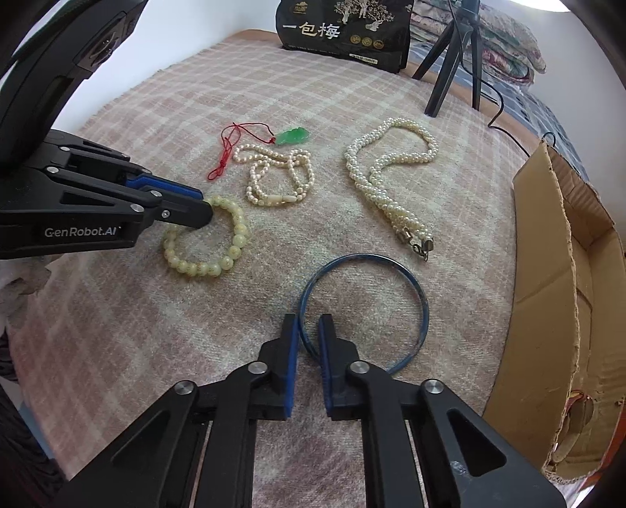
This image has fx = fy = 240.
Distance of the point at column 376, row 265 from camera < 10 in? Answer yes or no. Yes.
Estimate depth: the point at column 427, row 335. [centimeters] 11.4 cm.
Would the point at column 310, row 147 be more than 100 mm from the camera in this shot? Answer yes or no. Yes.
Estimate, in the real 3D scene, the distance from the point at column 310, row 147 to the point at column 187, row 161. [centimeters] Approximately 10.1 cm.
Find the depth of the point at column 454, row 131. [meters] 0.205 m, roughly.
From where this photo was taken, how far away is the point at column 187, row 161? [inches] 6.6 in, roughly.
